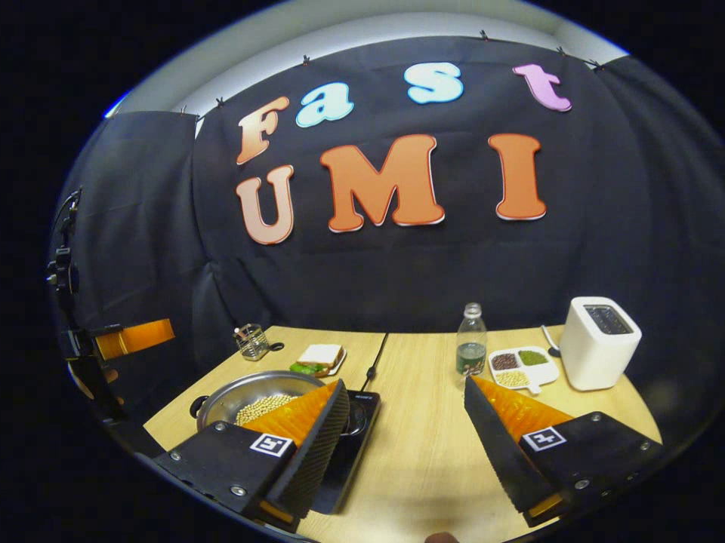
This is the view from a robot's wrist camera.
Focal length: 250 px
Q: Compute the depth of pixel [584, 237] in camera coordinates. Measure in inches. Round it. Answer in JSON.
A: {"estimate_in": 19}
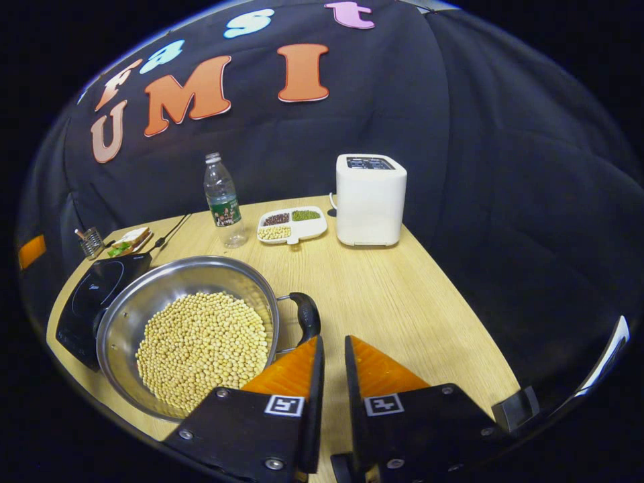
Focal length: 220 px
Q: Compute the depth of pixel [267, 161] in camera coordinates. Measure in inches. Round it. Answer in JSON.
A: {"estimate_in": 26}
